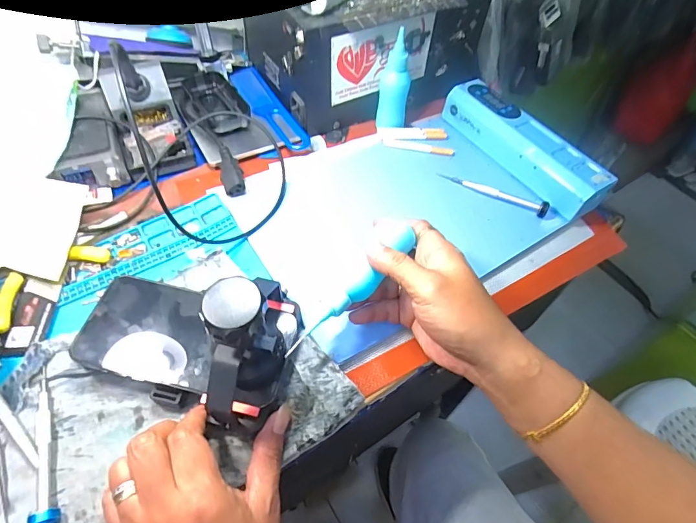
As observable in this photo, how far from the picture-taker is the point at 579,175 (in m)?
0.433

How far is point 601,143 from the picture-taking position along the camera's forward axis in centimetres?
153.5

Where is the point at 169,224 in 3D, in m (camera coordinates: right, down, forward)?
(-0.178, -0.036, 0.416)

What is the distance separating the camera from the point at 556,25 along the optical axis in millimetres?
677

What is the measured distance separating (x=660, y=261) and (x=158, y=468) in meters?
1.385

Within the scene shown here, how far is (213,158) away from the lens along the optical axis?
468 millimetres

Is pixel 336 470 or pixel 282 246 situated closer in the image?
pixel 282 246

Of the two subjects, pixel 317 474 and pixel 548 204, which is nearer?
pixel 548 204

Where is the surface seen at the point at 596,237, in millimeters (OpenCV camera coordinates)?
(276, -26, 464)

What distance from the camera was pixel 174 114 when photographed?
19.49 inches

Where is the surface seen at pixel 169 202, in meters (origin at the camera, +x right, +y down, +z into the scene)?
(-0.189, -0.062, 0.444)

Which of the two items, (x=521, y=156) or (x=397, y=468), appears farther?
(x=397, y=468)

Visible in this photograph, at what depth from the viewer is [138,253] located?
0.398 metres

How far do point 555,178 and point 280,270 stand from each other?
0.305 m

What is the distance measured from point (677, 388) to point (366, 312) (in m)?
0.737

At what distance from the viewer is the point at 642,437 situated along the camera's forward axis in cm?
28.2

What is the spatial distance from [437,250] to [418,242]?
0.86 inches

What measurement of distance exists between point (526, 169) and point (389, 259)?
24.9cm

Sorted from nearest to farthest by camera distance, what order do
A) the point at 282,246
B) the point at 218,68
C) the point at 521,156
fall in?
the point at 282,246
the point at 521,156
the point at 218,68

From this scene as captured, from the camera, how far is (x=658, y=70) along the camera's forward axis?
1193mm

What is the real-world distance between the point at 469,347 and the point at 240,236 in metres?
0.240

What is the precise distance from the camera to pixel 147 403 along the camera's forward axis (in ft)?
1.043

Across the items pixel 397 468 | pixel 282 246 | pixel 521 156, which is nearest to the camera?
pixel 282 246
